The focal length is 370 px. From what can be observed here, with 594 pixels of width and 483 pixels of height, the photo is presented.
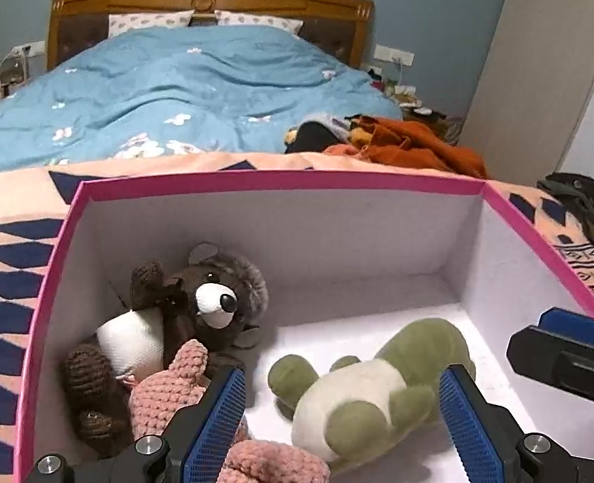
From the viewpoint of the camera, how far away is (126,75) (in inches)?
46.25

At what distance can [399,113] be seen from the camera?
1.249 m

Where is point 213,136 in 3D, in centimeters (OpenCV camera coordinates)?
(-16.8, -21.0, 70.5)

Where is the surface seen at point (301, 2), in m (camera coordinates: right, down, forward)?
(-0.019, -1.273, 1.670)

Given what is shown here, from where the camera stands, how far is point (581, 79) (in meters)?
1.267

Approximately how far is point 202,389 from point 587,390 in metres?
0.156

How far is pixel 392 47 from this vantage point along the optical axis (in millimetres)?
1916

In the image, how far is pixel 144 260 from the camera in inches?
9.02

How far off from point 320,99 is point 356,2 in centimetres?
107.7

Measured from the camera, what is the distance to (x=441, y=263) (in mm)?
316

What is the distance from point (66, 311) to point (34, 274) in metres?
0.171

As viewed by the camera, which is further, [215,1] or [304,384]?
[215,1]

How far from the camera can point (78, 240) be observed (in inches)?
6.87

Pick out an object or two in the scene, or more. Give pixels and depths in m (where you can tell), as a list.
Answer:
- blue duvet (174, 94)
- brown bear (204, 304): 0.195 m
- green frog plush (372, 394): 0.161 m
- pink-rimmed box (276, 181): 0.227 m

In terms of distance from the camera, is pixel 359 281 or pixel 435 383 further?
pixel 359 281

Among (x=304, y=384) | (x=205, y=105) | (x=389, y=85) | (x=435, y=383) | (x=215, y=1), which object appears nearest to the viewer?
(x=435, y=383)

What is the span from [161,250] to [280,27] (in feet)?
5.711

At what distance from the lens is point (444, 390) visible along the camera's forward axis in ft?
0.331
